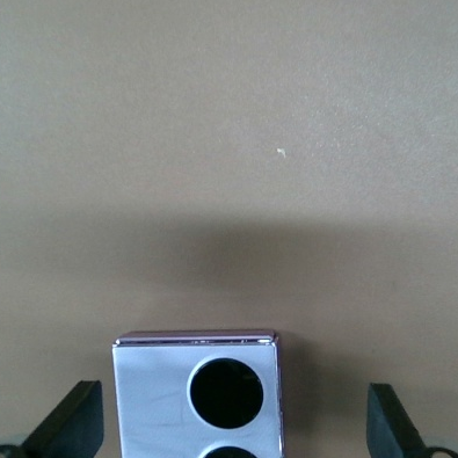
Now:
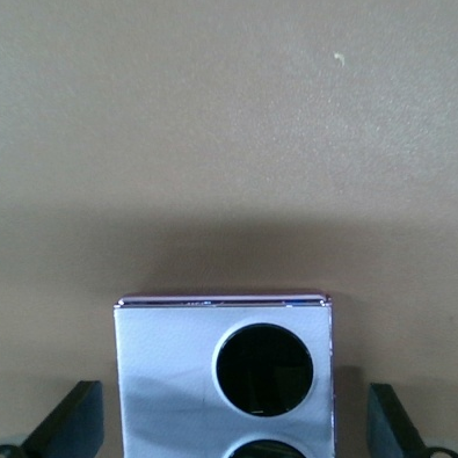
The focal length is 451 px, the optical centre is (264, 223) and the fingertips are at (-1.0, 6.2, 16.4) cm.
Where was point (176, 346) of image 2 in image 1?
[159, 375]
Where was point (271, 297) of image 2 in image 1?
[232, 337]
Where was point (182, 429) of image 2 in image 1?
[166, 439]
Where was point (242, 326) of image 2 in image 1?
[209, 360]
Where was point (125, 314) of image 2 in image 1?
[121, 352]
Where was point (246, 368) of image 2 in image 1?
[214, 390]
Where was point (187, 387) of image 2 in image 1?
[168, 407]
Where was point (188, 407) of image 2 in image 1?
[170, 422]
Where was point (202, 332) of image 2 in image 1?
[179, 364]
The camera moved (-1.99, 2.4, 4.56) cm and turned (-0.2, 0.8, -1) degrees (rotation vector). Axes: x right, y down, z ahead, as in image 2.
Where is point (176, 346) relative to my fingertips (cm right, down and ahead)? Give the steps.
Same point in image 1: (159, 375)
Lens distortion: small
With the camera's turn undone = (159, 375) rotated by (0.2, -0.8, 1) degrees = (150, 372)
Disparity in x = 150 - 176 = -26 px
Pixels from centre = 150 - 264 = -114 px
Depth = (focal length * move right - pixels from centre * move ahead) / disparity = (451 * (-1.99) - (-114) * 4.56) / (-26) = (-897.49 - (-519.84)) / (-26) = -377.65 / (-26) = 14.5 cm
Right of the camera = (x - centre x) * depth / focal length = (176 - 264) * 14.5 / 451 = -2.8 cm
Down from the camera = (y - centre y) * depth / focal length = (346 - 223) * 14.5 / 451 = 4.0 cm
From the fingertips = (right, down, depth) - fingertips = (-2.8, 4.0, 14.5) - (-1.0, 6.2, 16.4) = (-1.8, -2.2, -1.9) cm
Between the fingers? no
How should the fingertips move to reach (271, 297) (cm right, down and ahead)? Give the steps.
Same point in image 1: (232, 337)
Lens distortion: small
With the camera's turn undone = (232, 337) rotated by (0.2, -0.8, 1) degrees = (224, 335)
Disparity in x = 224 - 271 = -47 px
Pixels from centre = 224 - 264 = -40 px
Depth = (focal length * move right - pixels from centre * move ahead) / disparity = (451 * (-1.99) - (-40) * 4.56) / (-47) = (-897.49 - (-182.4)) / (-47) = -715.09 / (-47) = 15.2 cm
Right of the camera = (x - centre x) * depth / focal length = (271 - 264) * 15.2 / 451 = 0.2 cm
Down from the camera = (y - centre y) * depth / focal length = (297 - 223) * 15.2 / 451 = 2.5 cm
From the fingertips = (right, down, depth) - fingertips = (0.2, 2.5, 15.2) - (-1.0, 6.2, 16.4) = (1.2, -3.7, -1.2) cm
Between the fingers? no
